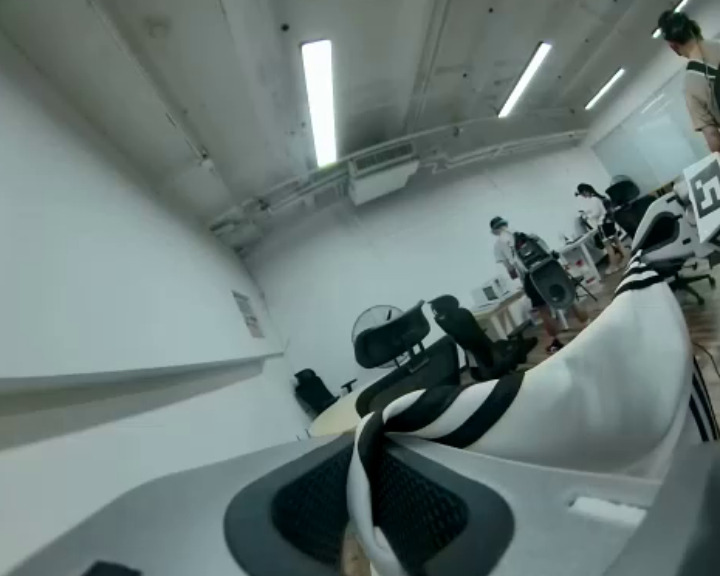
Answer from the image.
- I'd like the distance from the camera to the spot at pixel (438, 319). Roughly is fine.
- approx. 201cm
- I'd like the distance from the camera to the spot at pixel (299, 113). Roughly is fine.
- approx. 206cm
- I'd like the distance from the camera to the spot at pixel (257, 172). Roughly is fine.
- approx. 251cm
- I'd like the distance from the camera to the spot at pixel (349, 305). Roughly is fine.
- approx. 334cm
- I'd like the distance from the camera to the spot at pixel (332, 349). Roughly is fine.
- approx. 317cm
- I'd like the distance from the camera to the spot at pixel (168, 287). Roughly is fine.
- approx. 128cm
